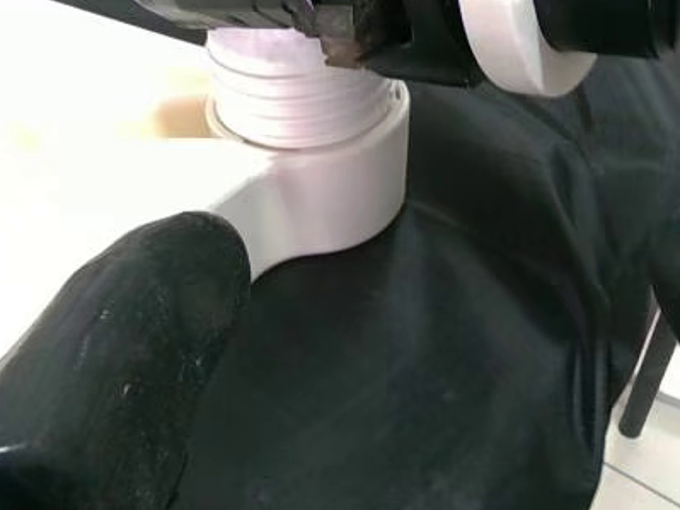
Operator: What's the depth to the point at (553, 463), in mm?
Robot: 145
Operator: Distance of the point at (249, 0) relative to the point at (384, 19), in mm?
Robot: 29
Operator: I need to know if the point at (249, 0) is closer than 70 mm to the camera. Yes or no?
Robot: no
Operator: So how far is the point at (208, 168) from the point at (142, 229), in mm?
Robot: 67
